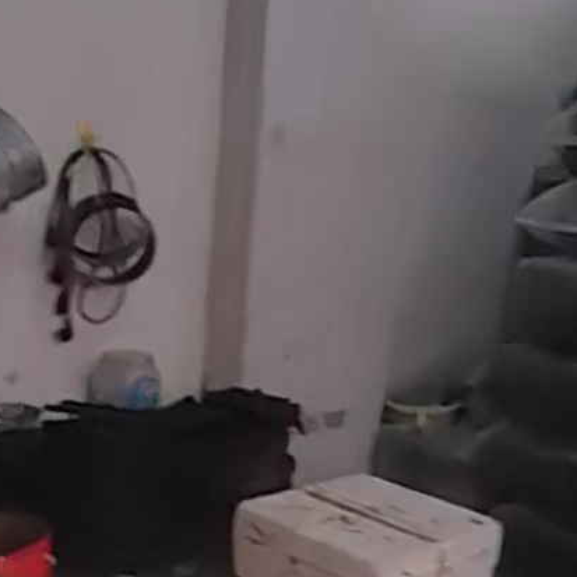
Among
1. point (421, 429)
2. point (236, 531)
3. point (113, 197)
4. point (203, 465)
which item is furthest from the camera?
point (421, 429)

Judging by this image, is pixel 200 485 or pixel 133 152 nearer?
pixel 200 485

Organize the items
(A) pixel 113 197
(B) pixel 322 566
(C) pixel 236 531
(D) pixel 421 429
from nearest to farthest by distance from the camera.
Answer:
(B) pixel 322 566, (C) pixel 236 531, (A) pixel 113 197, (D) pixel 421 429

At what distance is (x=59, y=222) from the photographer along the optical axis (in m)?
2.013

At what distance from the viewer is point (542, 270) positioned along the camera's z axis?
1998 millimetres

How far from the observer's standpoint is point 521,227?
1.980m

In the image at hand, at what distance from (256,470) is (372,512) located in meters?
0.254

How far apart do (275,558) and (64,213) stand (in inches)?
35.63

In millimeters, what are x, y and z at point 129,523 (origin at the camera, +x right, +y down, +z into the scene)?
(-266, 394, 1603)

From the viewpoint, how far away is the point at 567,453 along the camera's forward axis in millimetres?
2055

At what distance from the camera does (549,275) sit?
199.4cm

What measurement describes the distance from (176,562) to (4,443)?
0.449 meters

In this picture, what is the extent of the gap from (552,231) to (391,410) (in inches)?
26.41

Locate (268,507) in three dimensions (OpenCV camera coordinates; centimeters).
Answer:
(-3.1, 35.2, 151.6)

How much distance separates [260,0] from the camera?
6.426 ft

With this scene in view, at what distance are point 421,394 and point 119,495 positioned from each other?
93.2cm

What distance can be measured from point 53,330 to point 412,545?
99.1 centimetres

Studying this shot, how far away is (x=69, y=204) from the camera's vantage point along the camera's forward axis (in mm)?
2009

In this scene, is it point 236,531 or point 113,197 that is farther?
point 113,197

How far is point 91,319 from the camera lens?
207.3cm

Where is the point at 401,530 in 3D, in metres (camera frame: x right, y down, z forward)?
(0.171, 0.367, 1.417)

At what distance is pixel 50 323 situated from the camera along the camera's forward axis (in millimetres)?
2057

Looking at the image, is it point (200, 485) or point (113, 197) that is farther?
point (113, 197)
